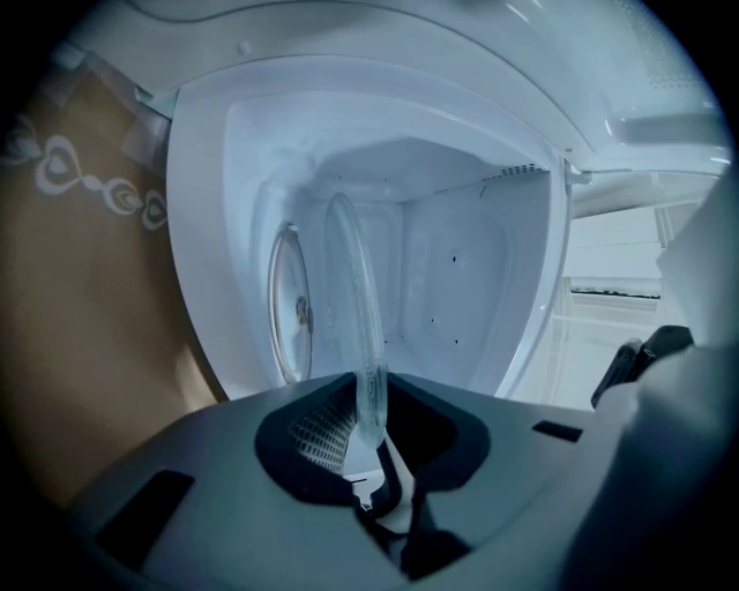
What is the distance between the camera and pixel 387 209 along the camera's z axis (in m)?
0.299

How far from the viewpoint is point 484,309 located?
15.9 centimetres

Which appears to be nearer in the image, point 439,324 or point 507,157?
point 507,157

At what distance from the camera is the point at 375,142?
10.2 cm

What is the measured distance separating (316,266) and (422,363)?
251mm

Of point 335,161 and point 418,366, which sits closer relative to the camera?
point 335,161

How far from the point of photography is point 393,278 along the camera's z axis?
0.348 metres

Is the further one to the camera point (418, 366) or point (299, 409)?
point (418, 366)

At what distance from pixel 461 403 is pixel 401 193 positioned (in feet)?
0.892

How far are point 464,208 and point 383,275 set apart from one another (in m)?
0.203

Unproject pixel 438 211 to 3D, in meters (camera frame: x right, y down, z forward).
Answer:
(0.094, -0.110, 0.215)

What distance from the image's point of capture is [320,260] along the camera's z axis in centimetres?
29.7

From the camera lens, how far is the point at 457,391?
70mm

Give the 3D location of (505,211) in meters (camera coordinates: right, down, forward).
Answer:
(0.110, -0.066, 0.113)

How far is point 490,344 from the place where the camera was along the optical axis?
14.4 centimetres

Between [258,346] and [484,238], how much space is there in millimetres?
196

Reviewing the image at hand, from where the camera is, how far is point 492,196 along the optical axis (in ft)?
0.400

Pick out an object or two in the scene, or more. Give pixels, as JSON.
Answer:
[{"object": "clear glass turntable plate", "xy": [353, 301]}, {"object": "small hub", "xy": [304, 308]}]
